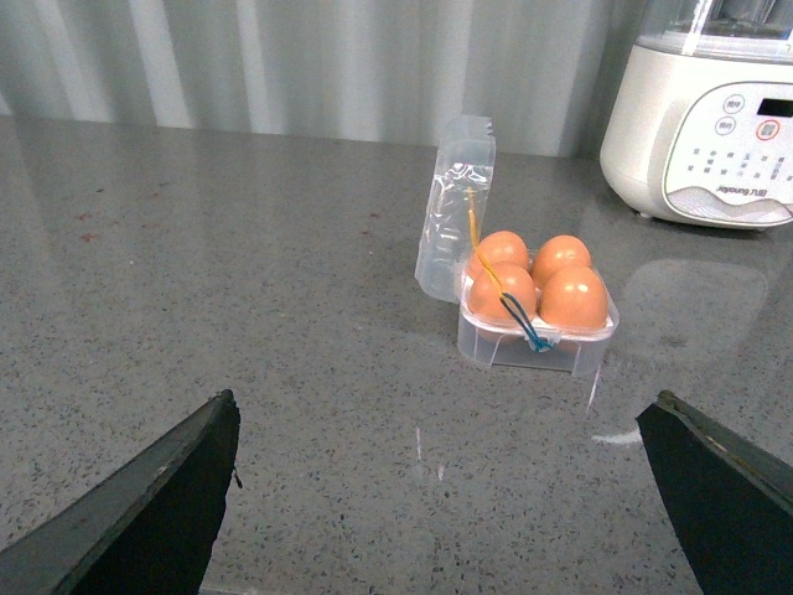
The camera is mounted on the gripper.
> What's the actual width across the egg at (574,303)? A rough figure will do.
4 cm.
> Need depth of the egg at (574,303) from the camera. A rough figure will do.
30 cm.
